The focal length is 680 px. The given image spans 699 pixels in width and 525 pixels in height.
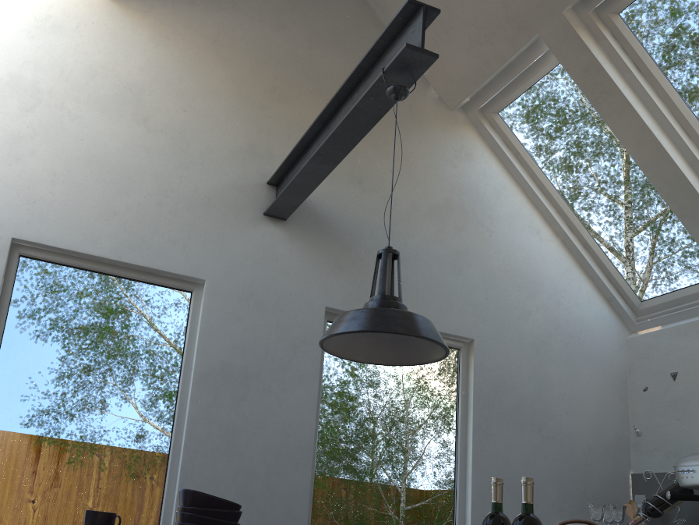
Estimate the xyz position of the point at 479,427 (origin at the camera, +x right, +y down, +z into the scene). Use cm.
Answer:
(75, 97, 402)

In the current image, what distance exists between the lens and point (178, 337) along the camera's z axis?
3.49 m

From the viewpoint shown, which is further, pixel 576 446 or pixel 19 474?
pixel 576 446

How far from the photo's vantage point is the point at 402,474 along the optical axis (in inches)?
149

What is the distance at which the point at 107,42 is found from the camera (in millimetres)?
3756

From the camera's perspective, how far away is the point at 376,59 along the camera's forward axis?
9.48ft

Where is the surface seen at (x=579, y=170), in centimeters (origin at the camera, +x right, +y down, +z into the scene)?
(142, -56, 450)

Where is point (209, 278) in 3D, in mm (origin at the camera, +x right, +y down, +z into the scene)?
(-744, 85, 3576)

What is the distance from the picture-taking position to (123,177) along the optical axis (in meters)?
3.55

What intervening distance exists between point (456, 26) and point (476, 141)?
74 centimetres

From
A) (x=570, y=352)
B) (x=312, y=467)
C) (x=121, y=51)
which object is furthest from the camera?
(x=570, y=352)

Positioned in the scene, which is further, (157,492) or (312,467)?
(312,467)

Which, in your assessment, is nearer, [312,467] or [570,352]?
[312,467]

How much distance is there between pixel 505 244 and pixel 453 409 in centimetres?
115

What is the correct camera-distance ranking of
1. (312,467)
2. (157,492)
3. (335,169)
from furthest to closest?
1. (335,169)
2. (312,467)
3. (157,492)

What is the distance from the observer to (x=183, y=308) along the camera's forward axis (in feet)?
11.7

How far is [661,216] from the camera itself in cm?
429

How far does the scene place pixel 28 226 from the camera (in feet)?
10.7

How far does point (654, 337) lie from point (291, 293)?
7.79 ft

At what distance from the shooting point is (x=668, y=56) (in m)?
3.79

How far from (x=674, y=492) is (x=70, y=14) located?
4.02 metres

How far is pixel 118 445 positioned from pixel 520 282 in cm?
268

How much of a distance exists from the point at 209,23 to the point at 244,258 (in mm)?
1445
